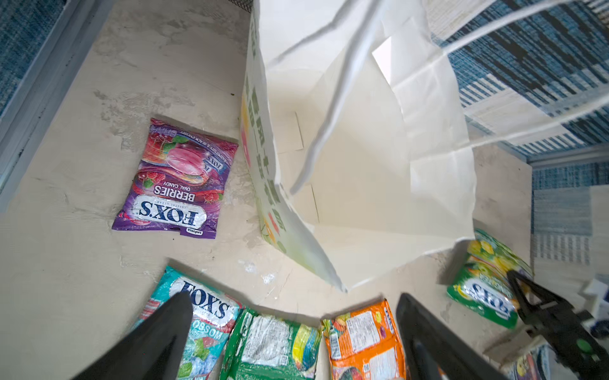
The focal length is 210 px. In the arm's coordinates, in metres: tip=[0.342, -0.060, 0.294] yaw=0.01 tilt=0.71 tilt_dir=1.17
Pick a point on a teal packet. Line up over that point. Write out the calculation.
Teal packet: pixel (216, 310)
Spot straight below the gripper: (234, 246)
Gap right in the image ≈ -0.023 m
Gap up in the image ≈ -0.082 m
Image right, in the arm's axes = (cos(yaw), sin(yaw)) = (cos(0.01), sin(0.01)) = (1.000, 0.010)
Image up, in the arm's axes = (-sin(yaw), cos(yaw)) = (-0.010, 1.000)
Move = gap right × image right + gap up × image up = -0.023 × (1.000, 0.010) + (-0.082) × (-0.010, 1.000) = (-0.022, -0.082) m
New position = tip + move = (0.342, -0.060) + (-0.022, -0.082) = (0.320, -0.142) m
Distance to move = √((-0.022)² + (-0.082)²) = 0.085 m
Lined up before moving (within 0.02 m)? 0.085 ≥ 0.02, so no
